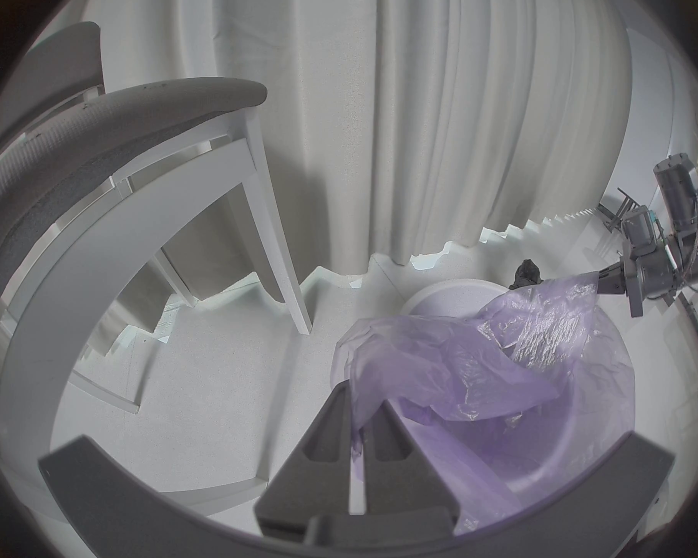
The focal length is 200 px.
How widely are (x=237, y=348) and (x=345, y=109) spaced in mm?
547

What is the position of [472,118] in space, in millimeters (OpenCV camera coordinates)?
(271, -358, 320)

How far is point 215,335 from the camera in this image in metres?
0.449

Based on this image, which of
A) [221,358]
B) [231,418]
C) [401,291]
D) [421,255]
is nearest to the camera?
[231,418]

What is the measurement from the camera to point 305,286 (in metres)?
0.562

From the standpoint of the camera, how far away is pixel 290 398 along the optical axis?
35.4 centimetres

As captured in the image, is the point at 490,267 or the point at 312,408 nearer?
the point at 312,408

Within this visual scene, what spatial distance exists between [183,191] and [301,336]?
0.401m

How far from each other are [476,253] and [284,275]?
26.39 inches

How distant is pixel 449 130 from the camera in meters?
0.337

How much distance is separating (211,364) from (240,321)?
0.132 meters

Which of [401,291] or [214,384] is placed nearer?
[214,384]

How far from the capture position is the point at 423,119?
30.4 cm

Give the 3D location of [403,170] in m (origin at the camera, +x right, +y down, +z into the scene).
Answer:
(0.120, -0.243, 0.404)

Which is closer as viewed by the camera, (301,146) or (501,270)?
(301,146)

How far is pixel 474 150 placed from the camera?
404 mm

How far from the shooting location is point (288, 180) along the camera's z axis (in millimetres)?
354

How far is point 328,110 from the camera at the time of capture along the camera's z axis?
286mm

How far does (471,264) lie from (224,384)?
0.791 meters

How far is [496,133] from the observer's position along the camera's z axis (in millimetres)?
365

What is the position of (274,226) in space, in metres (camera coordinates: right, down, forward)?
(-0.101, -0.071, 0.257)

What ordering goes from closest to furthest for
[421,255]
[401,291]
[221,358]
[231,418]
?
[231,418]
[221,358]
[401,291]
[421,255]

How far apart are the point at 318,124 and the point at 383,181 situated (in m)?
0.202
